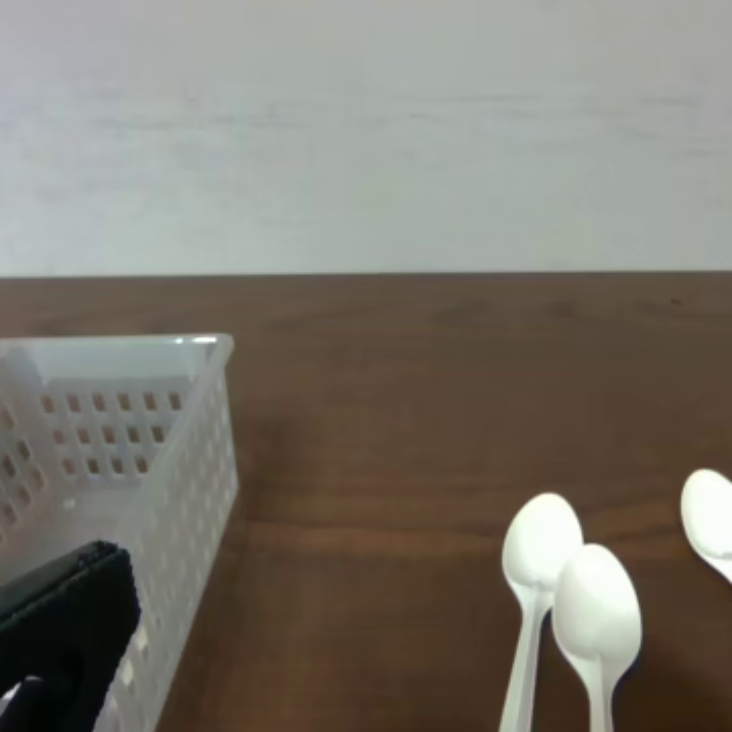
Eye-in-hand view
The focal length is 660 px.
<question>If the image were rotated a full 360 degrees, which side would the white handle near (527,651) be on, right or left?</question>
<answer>right</answer>
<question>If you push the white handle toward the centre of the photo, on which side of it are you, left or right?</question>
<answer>right</answer>
